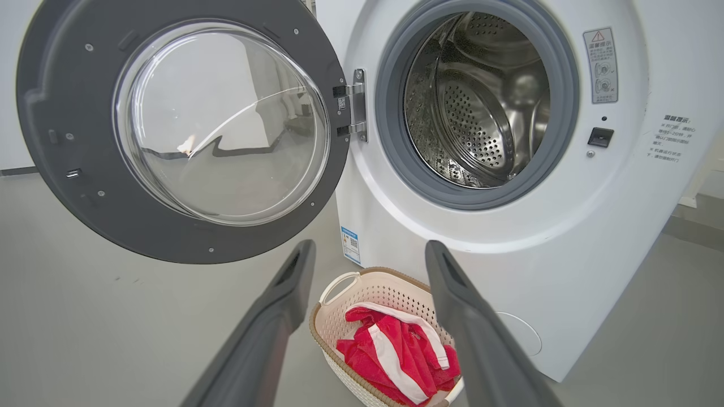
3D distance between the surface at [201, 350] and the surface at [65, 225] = 979 millimeters
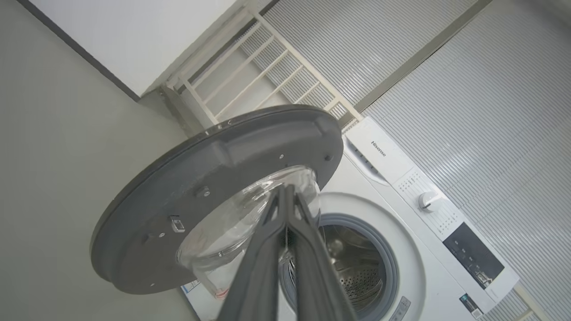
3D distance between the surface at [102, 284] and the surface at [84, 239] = 129 millimeters
